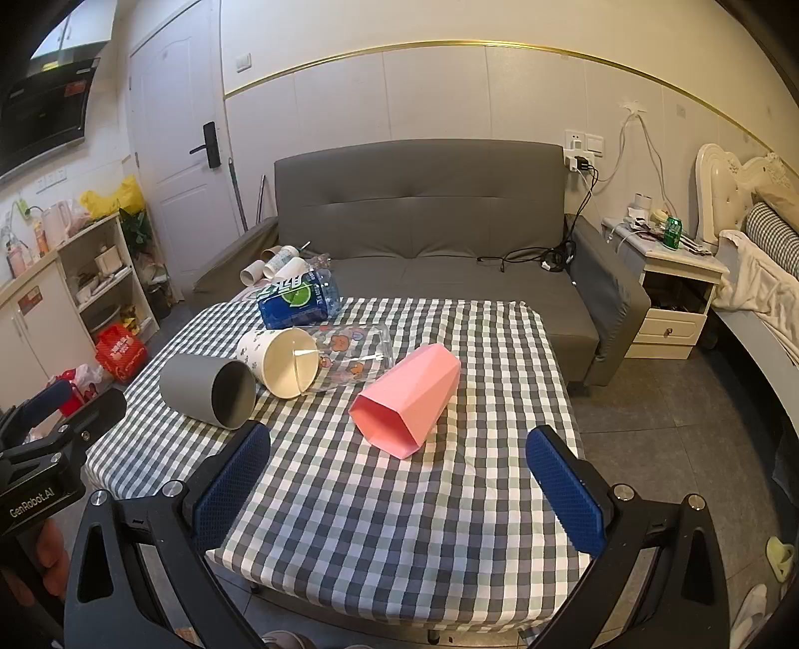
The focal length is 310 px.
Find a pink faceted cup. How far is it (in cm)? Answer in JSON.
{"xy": [407, 400], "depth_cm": 22.6}
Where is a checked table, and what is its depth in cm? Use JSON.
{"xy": [399, 523], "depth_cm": 19.7}
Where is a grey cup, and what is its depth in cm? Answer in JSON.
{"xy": [207, 390], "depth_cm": 24.0}
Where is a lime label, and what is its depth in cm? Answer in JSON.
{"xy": [298, 298], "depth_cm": 39.3}
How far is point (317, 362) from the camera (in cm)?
32.8
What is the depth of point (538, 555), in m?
0.160
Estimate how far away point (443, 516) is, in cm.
19.8
